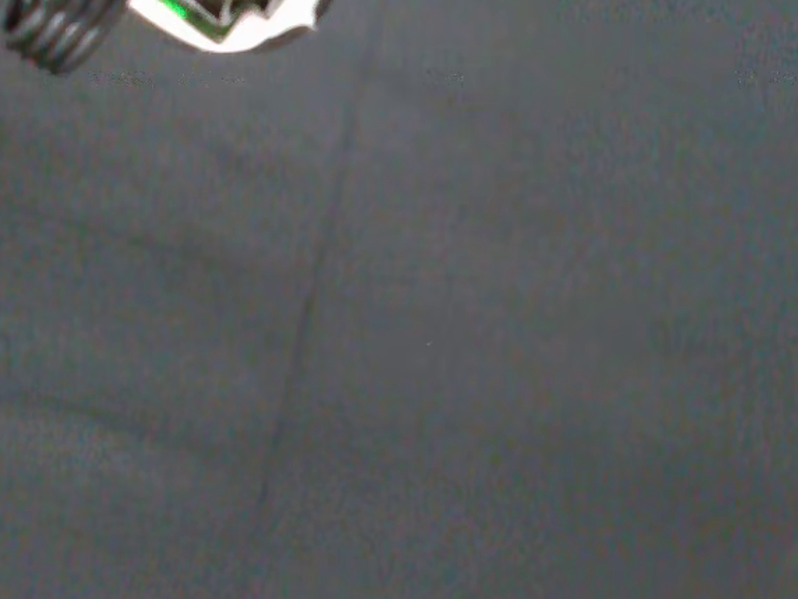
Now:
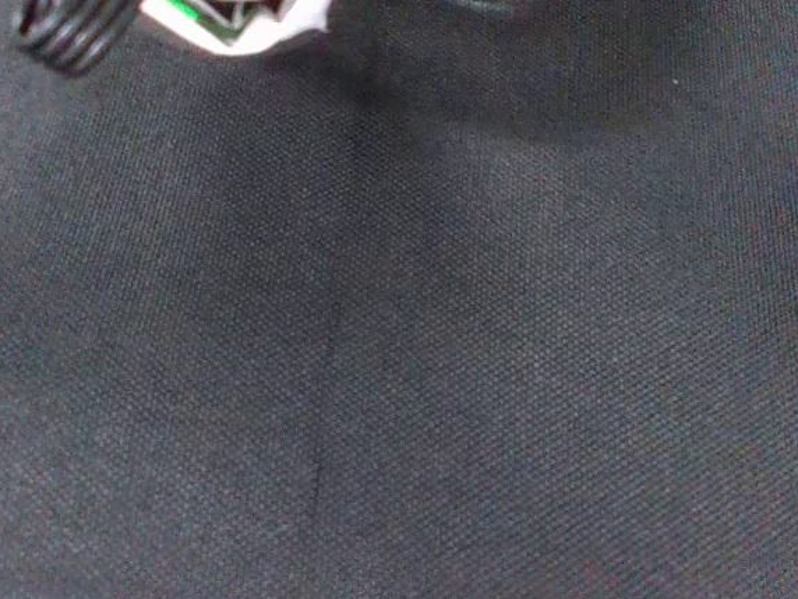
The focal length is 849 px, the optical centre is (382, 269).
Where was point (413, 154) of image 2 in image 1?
[317, 357]
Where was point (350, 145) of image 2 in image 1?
[292, 349]
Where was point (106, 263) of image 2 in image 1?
[187, 390]
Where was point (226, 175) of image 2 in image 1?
[238, 356]
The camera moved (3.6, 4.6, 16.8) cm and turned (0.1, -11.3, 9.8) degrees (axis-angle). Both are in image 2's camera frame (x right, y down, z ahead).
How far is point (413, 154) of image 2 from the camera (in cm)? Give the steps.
Same point in image 1: (317, 357)
Lens distortion: small
Corrected for the turn = (317, 357) rotated by (-0.1, 11.3, -9.8) degrees = (500, 354)
Parallax in y = 354 - 154 = 200 px
Pixels from centre = 354 - 269 = 85 px
Depth = (focal length * move down - pixels from centre * move ahead) / parallax = (849 * 4.6 - 85 * 16.8) / 200 = (3905.4 - 1428) / 200 = 2477.4 / 200 = 12.4 cm
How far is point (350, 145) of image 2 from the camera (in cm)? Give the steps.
Same point in image 1: (292, 349)
Lens distortion: small
Corrected for the turn = (292, 349) rotated by (-0.1, 11.3, -9.8) degrees = (474, 350)
Parallax in y = 350 - 145 = 205 px
Pixels from centre = 350 - 269 = 81 px
Depth = (focal length * move down - pixels from centre * move ahead) / parallax = (849 * 4.6 - 81 * 16.8) / 205 = (3905.4 - 1360.8) / 205 = 2544.6 / 205 = 12.4 cm
